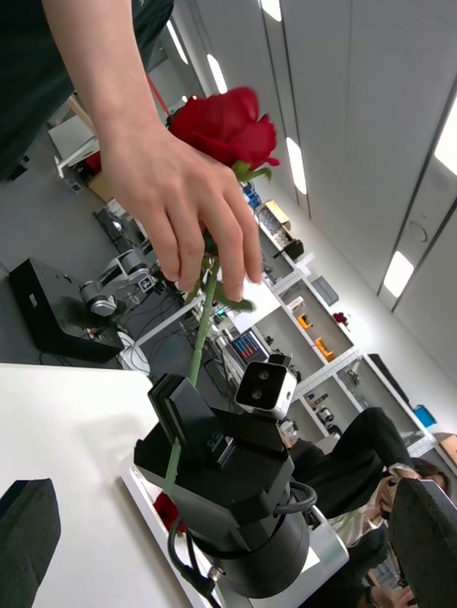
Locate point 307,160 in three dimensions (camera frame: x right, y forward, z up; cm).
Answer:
(97.1, 461.4, 176.6)

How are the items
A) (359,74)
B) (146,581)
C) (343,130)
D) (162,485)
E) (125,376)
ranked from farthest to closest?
1. (343,130)
2. (359,74)
3. (125,376)
4. (146,581)
5. (162,485)

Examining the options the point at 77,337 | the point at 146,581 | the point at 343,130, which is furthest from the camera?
the point at 343,130

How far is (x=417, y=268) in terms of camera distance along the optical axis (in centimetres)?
397.4

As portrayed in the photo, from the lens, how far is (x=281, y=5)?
3.172 metres

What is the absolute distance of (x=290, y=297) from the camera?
5.494 metres

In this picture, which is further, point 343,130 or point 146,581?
point 343,130

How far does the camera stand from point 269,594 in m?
0.294

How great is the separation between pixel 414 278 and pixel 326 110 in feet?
6.597

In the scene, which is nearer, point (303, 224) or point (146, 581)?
point (146, 581)

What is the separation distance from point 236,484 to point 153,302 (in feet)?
13.215

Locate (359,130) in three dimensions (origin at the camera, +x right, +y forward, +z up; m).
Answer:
(1.166, 3.336, 1.547)

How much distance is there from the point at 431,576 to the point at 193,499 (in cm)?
18.7

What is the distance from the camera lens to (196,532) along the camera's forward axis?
277 mm

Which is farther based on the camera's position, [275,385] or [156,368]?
[156,368]

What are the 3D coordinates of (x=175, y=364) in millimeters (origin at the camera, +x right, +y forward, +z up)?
(-556, 3932, -636)

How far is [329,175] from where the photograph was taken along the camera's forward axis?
4368mm

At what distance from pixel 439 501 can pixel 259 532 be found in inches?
7.93

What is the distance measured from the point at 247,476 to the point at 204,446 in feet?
0.114

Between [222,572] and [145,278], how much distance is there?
7.255ft

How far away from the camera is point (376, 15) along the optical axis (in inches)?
94.98

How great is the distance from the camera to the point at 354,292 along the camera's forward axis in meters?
5.459

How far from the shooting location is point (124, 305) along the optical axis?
2.826 metres
